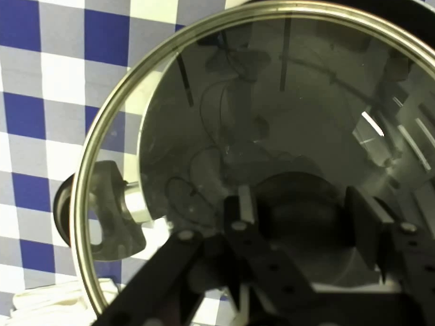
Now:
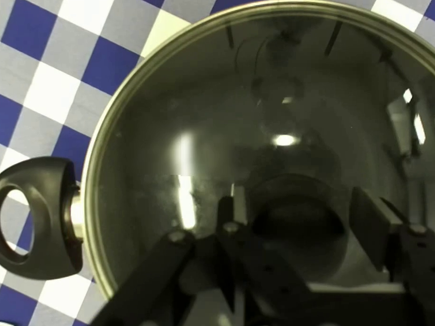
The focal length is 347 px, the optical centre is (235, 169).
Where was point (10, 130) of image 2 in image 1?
[42, 124]
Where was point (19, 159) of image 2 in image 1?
[60, 147]
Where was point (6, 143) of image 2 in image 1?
[43, 137]
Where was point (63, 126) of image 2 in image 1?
[86, 107]
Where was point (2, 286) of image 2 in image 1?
hidden
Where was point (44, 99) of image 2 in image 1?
[59, 87]
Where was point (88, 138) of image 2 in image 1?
hidden
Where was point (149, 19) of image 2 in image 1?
out of view
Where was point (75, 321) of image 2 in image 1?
hidden
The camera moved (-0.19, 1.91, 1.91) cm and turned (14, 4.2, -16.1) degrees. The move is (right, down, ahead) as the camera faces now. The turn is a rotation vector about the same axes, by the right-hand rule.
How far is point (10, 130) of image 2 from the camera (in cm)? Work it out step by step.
Same point in image 1: (42, 124)
Lens distortion: small
Without the rotation = (42, 124) rotated by (-14, -4.2, 16.1) degrees = (21, 151)
Disparity in y = 151 - 130 = 21 px
Pixels from centre = 151 - 169 = -18 px
Depth = (focal length · move down - pixels from centre · move ahead) / disparity = (347 · 1.91 - (-18) · 1.91) / 21 = (662.77 - (-34.38)) / 21 = 697.15 / 21 = 33.2 cm
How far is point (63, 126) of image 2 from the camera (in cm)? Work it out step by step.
Same point in image 1: (86, 107)
Lens distortion: small
Without the rotation = (86, 107) rotated by (-14, -4.2, 16.1) degrees = (71, 148)
Disparity in y = 148 - 126 = 22 px
Pixels from centre = 148 - 169 = -21 px
Depth = (focal length · move down - pixels from centre · move ahead) / disparity = (347 · 1.91 - (-21) · 1.91) / 22 = (662.77 - (-40.11)) / 22 = 702.88 / 22 = 31.9 cm
